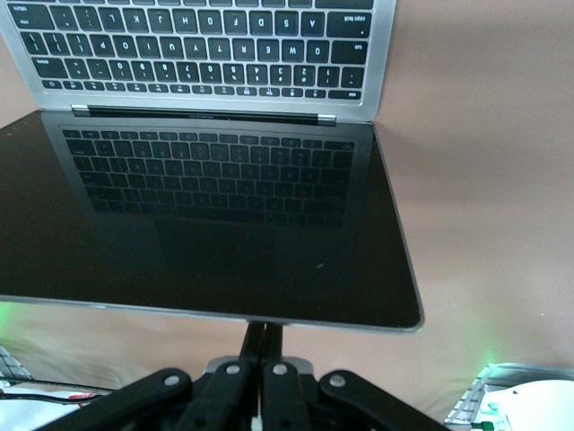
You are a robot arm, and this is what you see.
Work out which of pixel column 381, row 384 and pixel column 237, row 52 is closer to the camera.
[A] pixel column 237, row 52
[B] pixel column 381, row 384
=> A
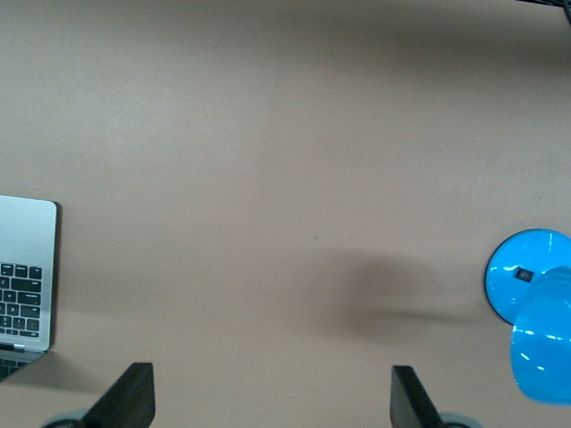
Work out which of pixel column 85, row 221 and pixel column 542, row 351 is closer to the camera.
[A] pixel column 542, row 351
[B] pixel column 85, row 221
=> A
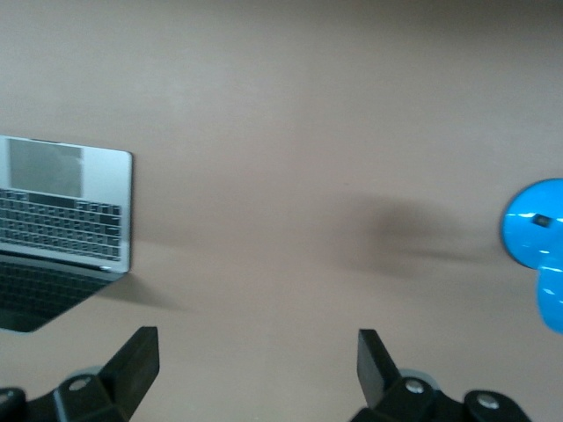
Work out which of pixel column 343, row 18 and pixel column 49, row 170 is closer to the camera.
[A] pixel column 343, row 18
[B] pixel column 49, row 170
=> A
